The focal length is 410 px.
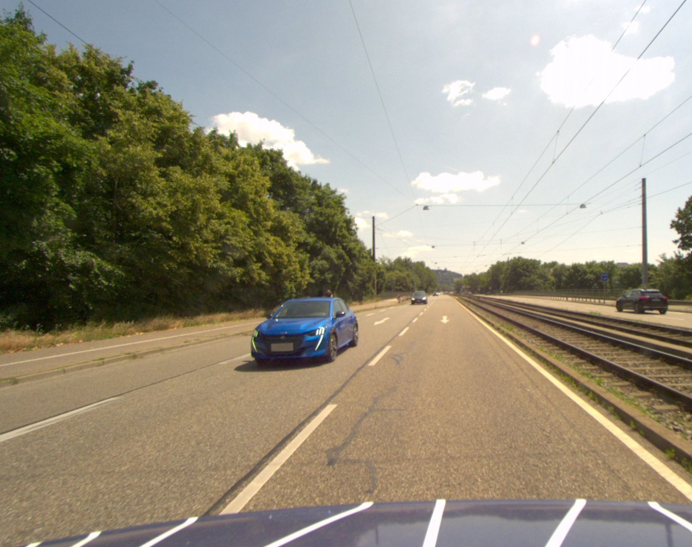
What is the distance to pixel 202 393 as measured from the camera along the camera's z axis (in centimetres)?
791

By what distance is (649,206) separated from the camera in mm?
36345

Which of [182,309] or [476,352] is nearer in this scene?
[476,352]

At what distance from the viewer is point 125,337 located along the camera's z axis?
17.3 meters

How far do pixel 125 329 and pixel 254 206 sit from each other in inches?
530

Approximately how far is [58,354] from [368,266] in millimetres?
36691

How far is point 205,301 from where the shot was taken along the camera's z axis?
980 inches

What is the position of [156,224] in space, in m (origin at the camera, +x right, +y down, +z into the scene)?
(-6.81, -1.79, 17.99)

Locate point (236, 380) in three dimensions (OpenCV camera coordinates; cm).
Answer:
(-202, 215, 886)

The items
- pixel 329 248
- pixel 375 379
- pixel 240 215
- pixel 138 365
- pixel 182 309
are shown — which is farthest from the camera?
pixel 329 248

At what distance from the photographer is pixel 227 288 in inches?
984

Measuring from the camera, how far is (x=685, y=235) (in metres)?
32.9

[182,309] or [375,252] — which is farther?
[375,252]

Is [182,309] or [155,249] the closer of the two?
[155,249]

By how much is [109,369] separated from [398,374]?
752 cm

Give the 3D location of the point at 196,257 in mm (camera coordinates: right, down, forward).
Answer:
(-6307, -634, 20816)

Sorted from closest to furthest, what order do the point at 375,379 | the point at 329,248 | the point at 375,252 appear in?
1. the point at 375,379
2. the point at 329,248
3. the point at 375,252

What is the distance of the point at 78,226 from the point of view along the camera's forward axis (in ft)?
56.6

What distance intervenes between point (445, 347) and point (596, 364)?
4737mm

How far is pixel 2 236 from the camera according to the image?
13.2 meters

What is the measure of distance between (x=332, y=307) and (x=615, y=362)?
6.84 meters

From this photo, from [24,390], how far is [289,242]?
21.7 meters

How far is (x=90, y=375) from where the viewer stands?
1096 cm
